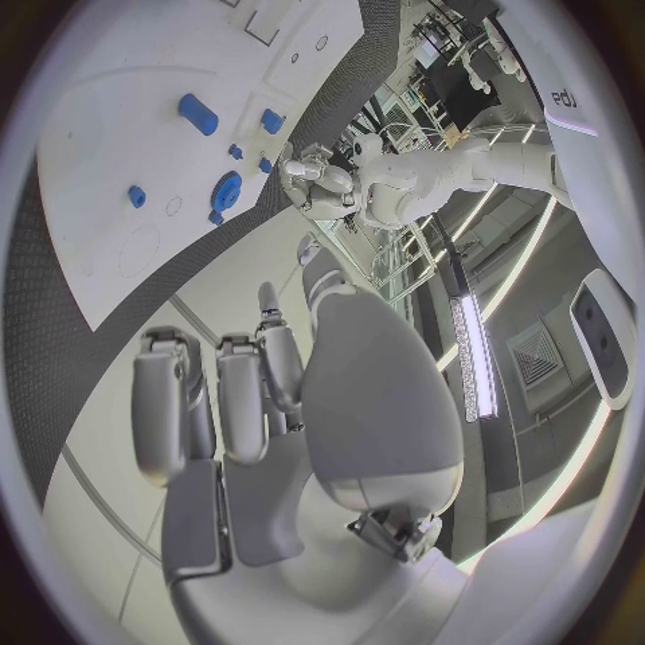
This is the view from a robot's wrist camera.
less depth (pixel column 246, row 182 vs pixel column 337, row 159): pixel column 246, row 182
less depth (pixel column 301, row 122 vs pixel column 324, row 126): pixel column 301, row 122
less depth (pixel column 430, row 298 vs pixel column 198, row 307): pixel column 198, row 307
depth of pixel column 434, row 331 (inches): 98.9
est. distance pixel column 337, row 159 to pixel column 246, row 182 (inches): 60.8
